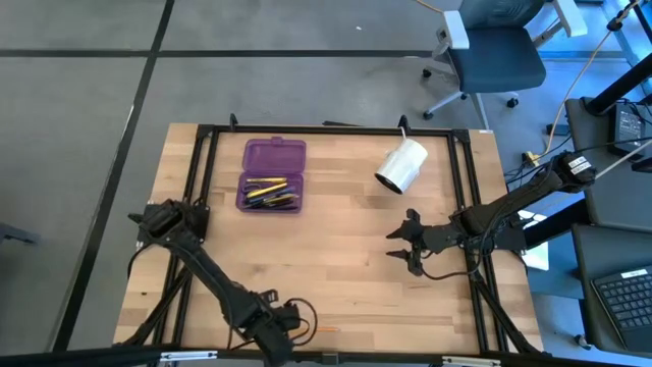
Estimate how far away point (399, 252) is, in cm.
88.8
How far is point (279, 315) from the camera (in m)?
0.779
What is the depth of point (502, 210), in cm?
75.7
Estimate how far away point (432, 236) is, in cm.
76.5
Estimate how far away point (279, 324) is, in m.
0.766
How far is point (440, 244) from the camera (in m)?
0.753
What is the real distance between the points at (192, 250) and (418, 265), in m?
0.541
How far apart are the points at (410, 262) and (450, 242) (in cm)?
13.5
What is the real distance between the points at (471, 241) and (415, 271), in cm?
15.7
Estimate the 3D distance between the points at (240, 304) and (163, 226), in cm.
22.4
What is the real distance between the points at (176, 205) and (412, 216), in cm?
59.8
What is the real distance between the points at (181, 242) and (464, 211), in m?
0.645
